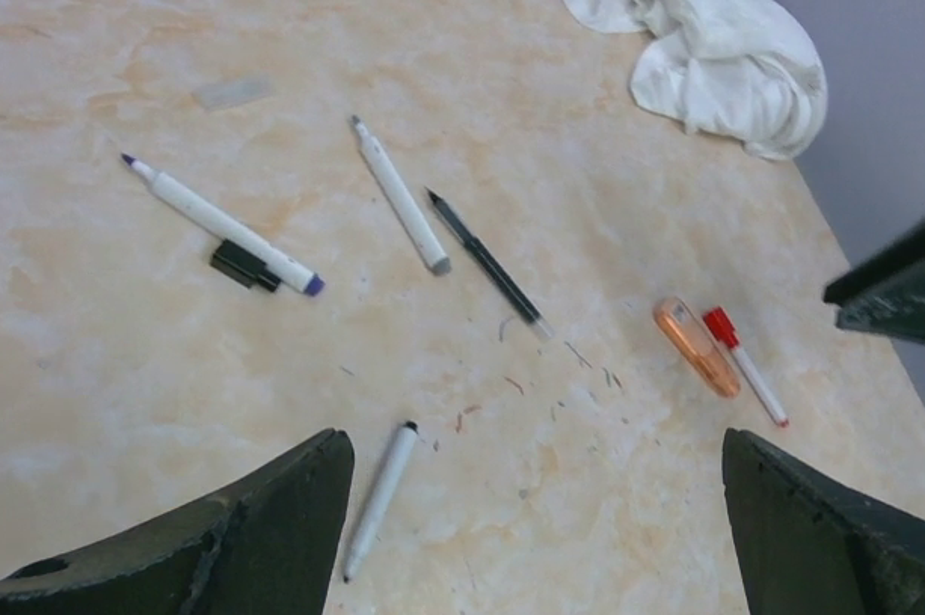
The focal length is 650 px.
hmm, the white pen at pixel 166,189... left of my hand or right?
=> left
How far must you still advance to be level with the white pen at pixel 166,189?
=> 19.0 cm
